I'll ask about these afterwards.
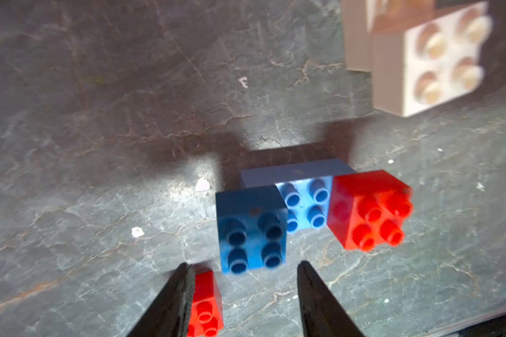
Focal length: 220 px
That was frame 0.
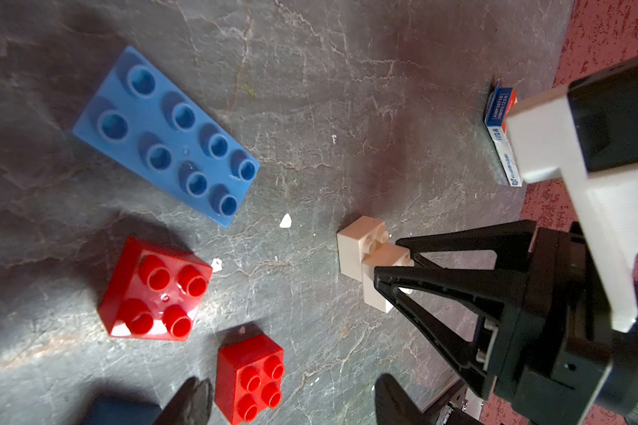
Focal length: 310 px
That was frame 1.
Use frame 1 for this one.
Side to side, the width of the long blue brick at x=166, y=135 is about 3.0 cm.
